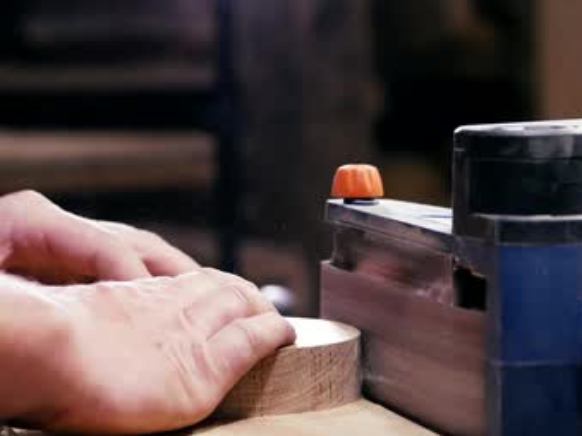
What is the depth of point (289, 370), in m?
1.576
